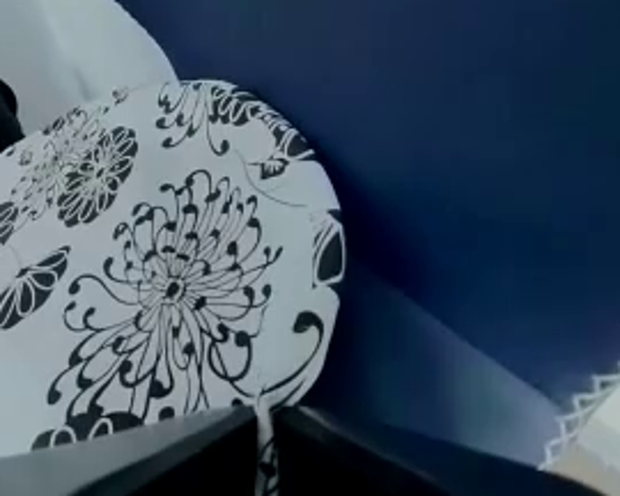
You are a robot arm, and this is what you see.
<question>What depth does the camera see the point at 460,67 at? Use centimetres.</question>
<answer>9.4cm, roughly.</answer>
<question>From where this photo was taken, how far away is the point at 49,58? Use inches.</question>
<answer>Estimated at 29.3in.</answer>
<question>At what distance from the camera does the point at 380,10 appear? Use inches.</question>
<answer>3.9in from the camera.</answer>
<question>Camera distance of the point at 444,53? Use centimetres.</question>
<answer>Maybe 9.5cm.</answer>
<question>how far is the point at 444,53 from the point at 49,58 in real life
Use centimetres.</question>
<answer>Estimated: 111.5cm.</answer>
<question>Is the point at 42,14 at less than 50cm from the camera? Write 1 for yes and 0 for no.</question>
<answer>0</answer>
